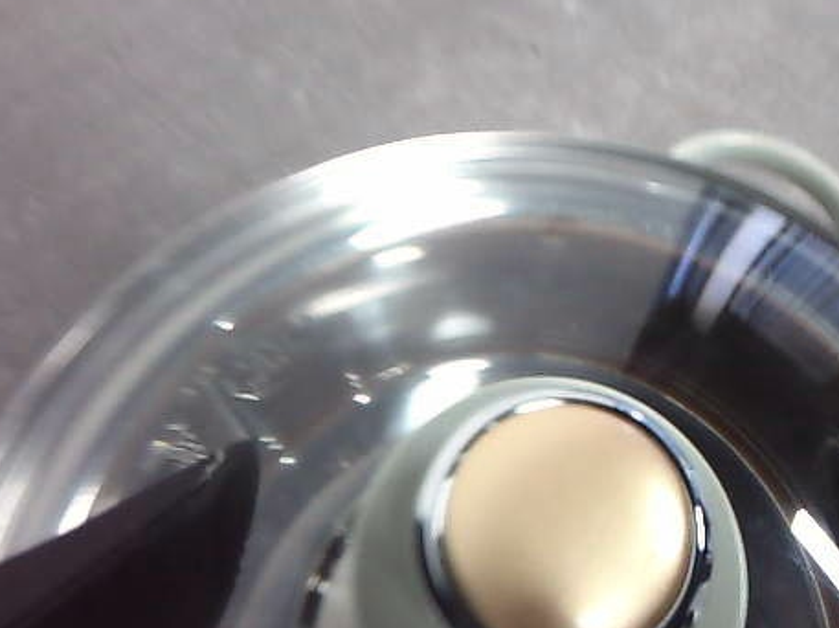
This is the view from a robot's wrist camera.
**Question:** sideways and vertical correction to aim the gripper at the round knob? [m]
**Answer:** right 0.004, then down 0.008

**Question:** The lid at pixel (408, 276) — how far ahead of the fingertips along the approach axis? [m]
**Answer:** 0.106

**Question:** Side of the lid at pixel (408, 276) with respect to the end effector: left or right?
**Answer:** left

